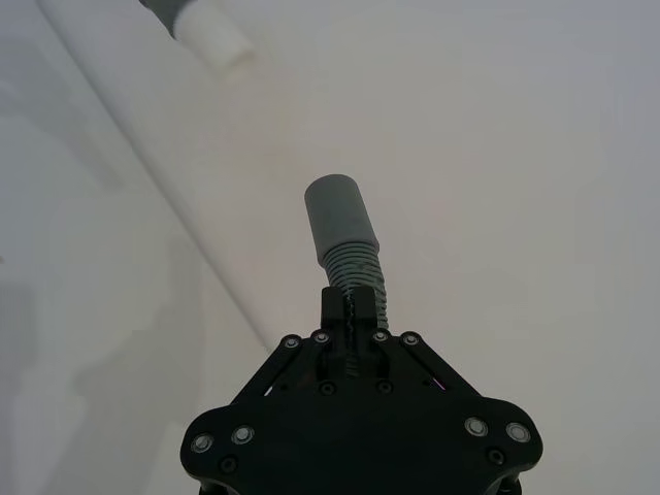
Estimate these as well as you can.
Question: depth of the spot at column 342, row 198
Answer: ~17.8 cm

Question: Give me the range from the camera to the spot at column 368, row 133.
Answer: ~36.3 cm

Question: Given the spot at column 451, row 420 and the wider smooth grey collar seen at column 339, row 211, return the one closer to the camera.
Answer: the spot at column 451, row 420

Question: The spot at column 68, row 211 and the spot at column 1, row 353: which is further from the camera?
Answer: the spot at column 68, row 211

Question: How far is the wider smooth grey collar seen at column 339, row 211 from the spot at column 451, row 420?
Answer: ~9.7 cm

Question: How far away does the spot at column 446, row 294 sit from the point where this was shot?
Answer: ~35.6 cm

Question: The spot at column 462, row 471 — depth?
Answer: ~9.1 cm

